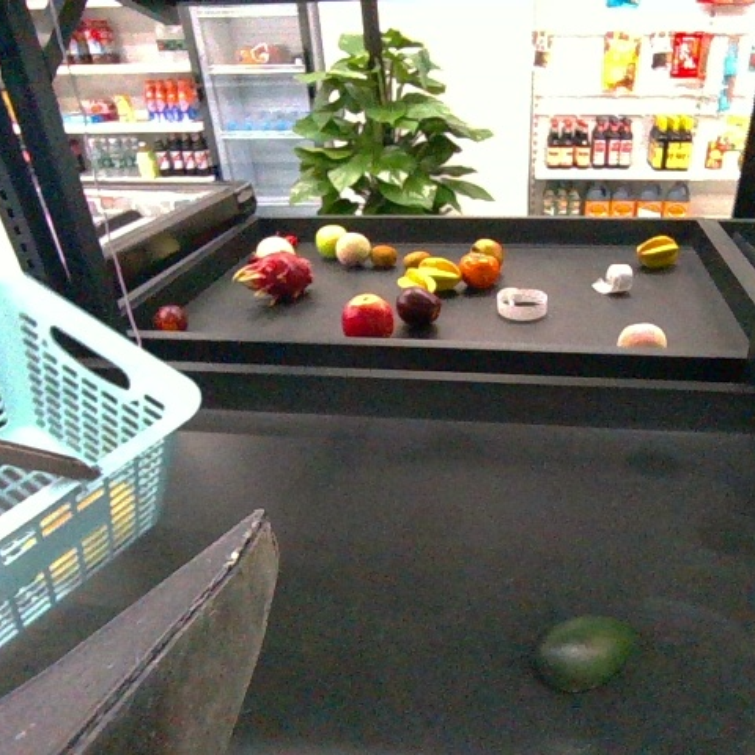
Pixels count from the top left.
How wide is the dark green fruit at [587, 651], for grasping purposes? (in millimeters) about 67 mm
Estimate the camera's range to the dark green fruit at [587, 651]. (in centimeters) about 52.9 cm
